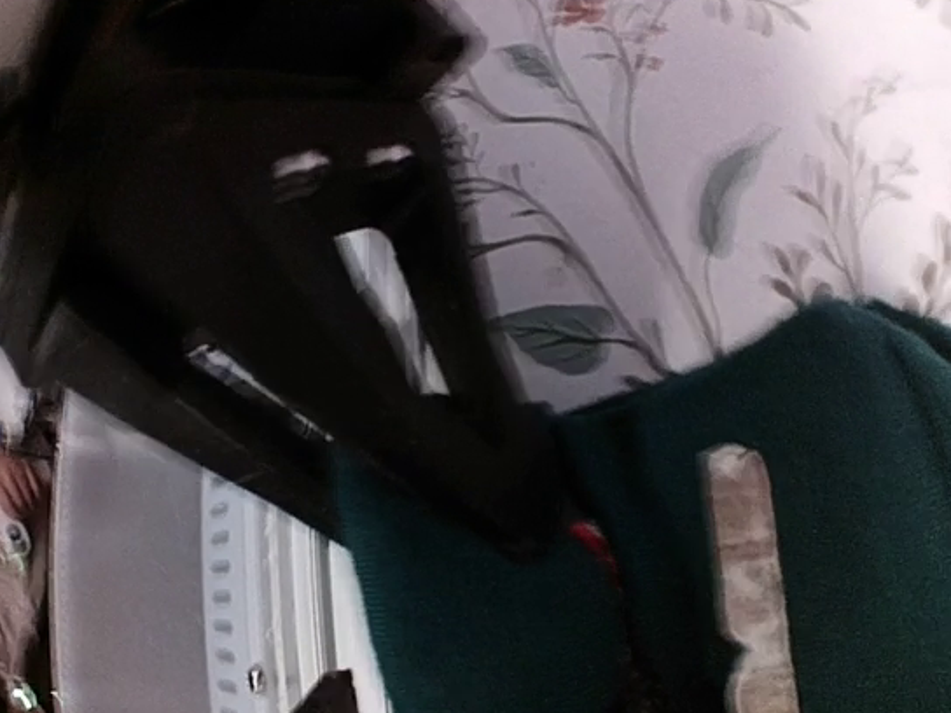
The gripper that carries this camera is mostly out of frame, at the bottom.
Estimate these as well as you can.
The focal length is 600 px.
**Question:** need to line the fingers up with the dark teal socks @ <826, 500>, which way, left or right?
**Answer:** right

**Question:** What vertical correction in the tool frame aligns the tool tip with the dark teal socks @ <826, 500>, in centimeters?
**Answer:** up 4.3 cm

